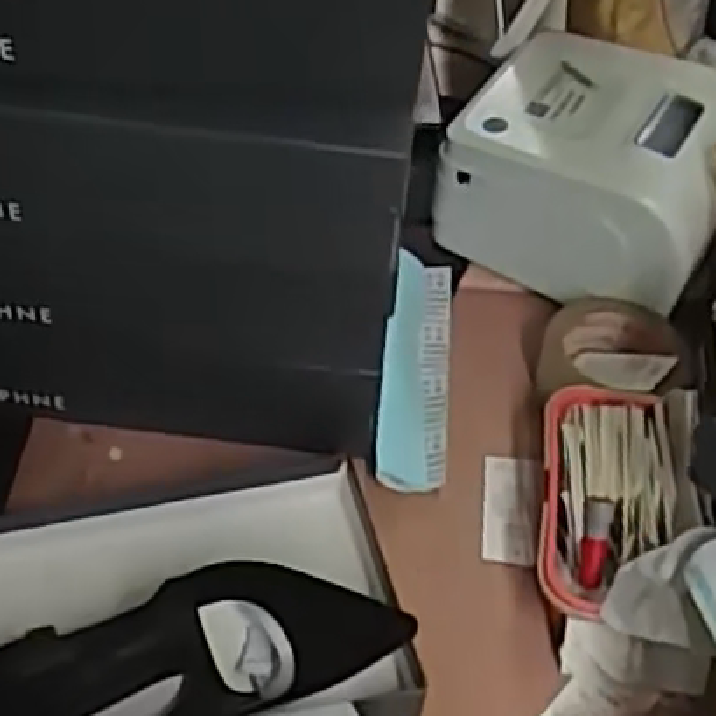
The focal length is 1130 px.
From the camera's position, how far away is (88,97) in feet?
1.86

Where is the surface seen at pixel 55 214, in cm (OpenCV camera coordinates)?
(-16.6, -7.8, 60.6)

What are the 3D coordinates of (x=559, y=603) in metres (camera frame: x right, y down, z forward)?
(0.113, 0.138, 0.667)

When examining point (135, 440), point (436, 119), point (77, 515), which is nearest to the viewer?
point (77, 515)

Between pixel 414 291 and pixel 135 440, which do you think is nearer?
pixel 135 440

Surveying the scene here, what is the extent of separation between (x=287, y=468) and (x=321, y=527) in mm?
43

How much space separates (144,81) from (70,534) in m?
0.29

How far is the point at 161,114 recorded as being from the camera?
0.57 metres

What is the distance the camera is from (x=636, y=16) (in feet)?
3.02

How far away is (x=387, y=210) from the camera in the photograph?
22.84 inches

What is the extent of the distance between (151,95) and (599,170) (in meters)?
0.35

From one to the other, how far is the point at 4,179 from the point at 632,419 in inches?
16.60

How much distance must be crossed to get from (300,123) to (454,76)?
586 mm

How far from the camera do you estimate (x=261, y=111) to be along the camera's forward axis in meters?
0.56

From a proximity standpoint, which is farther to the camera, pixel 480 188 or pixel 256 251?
pixel 480 188

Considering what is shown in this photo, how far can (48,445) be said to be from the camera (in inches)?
29.88

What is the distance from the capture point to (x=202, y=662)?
644mm

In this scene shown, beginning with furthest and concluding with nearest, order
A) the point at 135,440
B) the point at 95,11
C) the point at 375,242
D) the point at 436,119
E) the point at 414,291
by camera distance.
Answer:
the point at 436,119 > the point at 414,291 > the point at 135,440 > the point at 375,242 > the point at 95,11

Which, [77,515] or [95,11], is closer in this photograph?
[95,11]

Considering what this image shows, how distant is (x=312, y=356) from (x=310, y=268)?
0.11 metres

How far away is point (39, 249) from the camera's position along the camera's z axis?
0.63 m

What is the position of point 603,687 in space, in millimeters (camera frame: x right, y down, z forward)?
(139, 187, 679)

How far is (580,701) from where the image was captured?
676 millimetres
